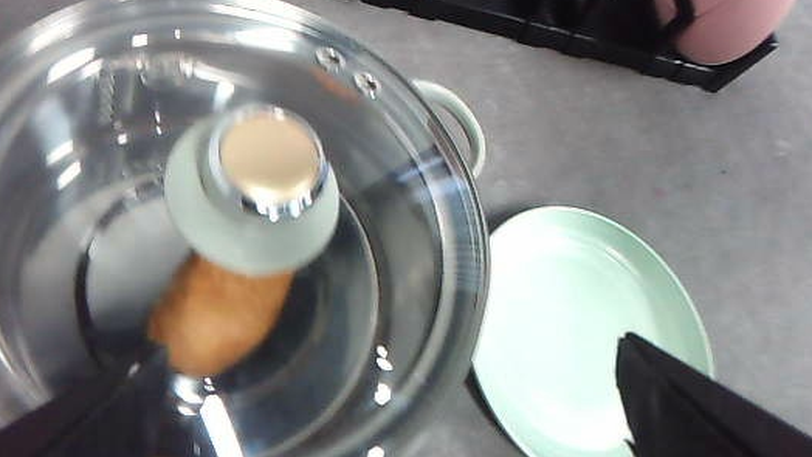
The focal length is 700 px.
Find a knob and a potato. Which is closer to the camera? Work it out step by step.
Knob: pixel (254, 188), depth ≈ 26.1 cm
Potato: pixel (213, 312), depth ≈ 32.7 cm
Compare the depths: 26.1 < 32.7
Closer: knob
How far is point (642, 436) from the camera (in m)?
0.115
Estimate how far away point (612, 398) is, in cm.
50.8
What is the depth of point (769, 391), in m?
0.569
